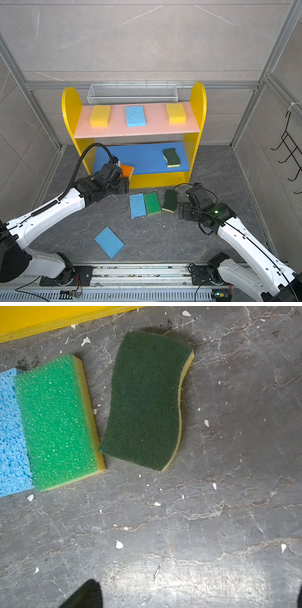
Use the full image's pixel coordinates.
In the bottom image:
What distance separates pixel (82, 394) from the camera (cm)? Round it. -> Approximately 25 centimetres.
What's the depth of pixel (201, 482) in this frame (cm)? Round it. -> 22 centimetres or so.
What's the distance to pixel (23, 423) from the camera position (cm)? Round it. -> I'd say 27 centimetres.
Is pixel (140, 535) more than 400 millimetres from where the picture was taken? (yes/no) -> no
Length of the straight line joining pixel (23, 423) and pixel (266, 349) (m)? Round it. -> ~0.25 metres
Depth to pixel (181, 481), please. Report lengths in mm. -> I'd say 226 millimetres.
